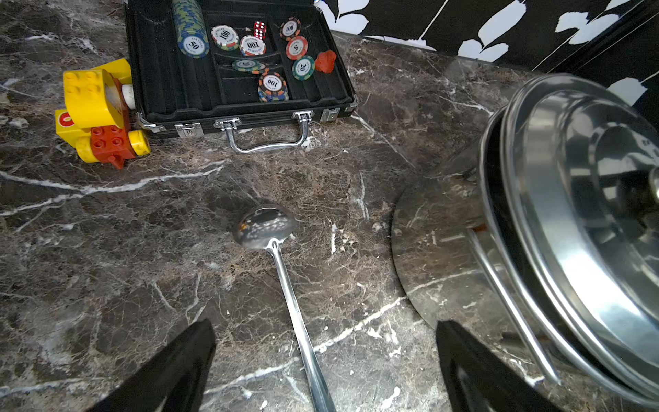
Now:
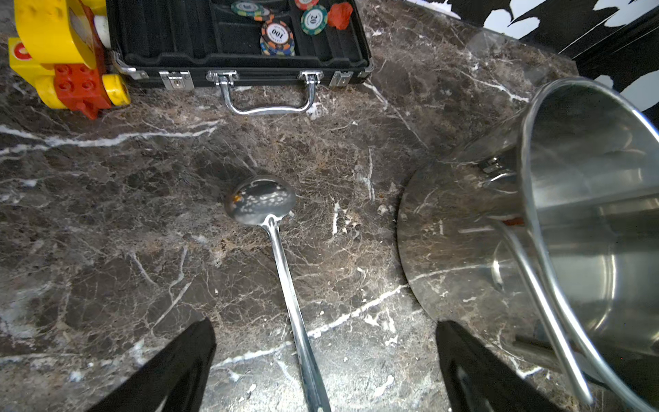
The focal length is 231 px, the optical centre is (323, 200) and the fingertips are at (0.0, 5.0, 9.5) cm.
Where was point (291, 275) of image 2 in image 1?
[295, 293]
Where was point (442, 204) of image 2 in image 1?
[432, 216]
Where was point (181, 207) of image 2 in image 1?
[194, 238]
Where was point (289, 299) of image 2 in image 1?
[294, 315]
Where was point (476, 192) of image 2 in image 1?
[463, 201]
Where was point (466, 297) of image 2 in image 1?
[466, 303]
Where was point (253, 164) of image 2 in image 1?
[256, 195]
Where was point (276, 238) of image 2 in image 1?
[279, 259]
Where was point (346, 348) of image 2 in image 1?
[352, 362]
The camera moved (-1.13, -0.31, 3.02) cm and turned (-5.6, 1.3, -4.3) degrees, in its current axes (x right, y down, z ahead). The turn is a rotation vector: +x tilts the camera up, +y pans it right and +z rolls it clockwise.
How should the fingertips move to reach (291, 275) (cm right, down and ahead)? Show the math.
Match in image 1: (295, 293)
Lens distortion: small
Corrected for the turn = (295, 293) rotated by (5.6, -1.3, 4.3) degrees = (285, 266)
Shift in y = 266 - 275 = -9 px, too small to triangulate
Depth by eye ≈ 25.8 cm
Right of the camera ≈ -3.6 cm
Down from the camera ≈ 7.9 cm
From the fingertips = (right, down, depth) - fingertips = (-3.6, 7.9, 25.8) - (0.0, 5.0, 9.5) = (-3.6, 2.9, 16.3) cm
Between the fingers? no
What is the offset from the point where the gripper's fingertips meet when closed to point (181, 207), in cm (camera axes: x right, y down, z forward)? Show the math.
Match in image 1: (194, 238)
Lens distortion: small
Corrected for the turn = (194, 238) rotated by (5.6, -1.3, 4.3) degrees = (187, 206)
Shift in x = 187 - 181 = 6 px, too small to triangulate
Depth by eye ≈ 24.0 cm
Right of the camera = (x - centre x) × depth / focal length = (181 - 323) × 24.0 / 231 = -14.8 cm
Down from the camera = (y - centre y) × depth / focal length = (207 - 200) × 24.0 / 231 = 0.7 cm
From the fingertips = (right, down, depth) - fingertips = (-14.8, 0.7, 24.0) - (0.0, 5.0, 9.5) = (-14.8, -4.3, 14.5) cm
Between the fingers? no
